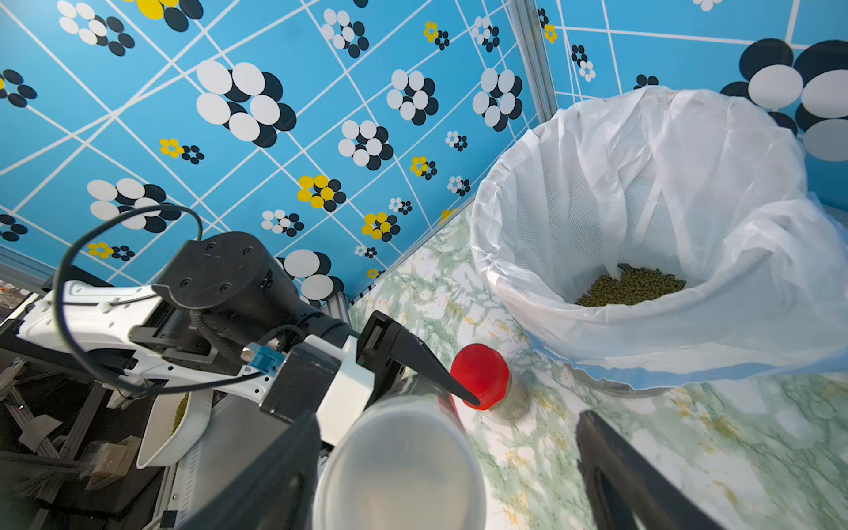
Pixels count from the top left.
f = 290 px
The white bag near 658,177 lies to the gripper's right.
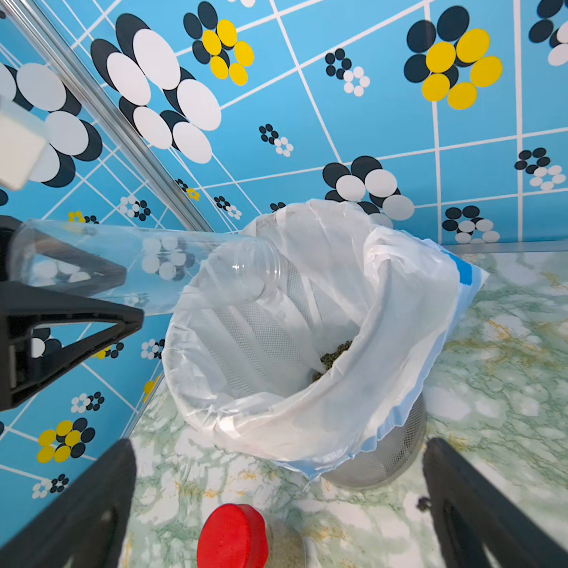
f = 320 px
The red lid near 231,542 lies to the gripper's left.
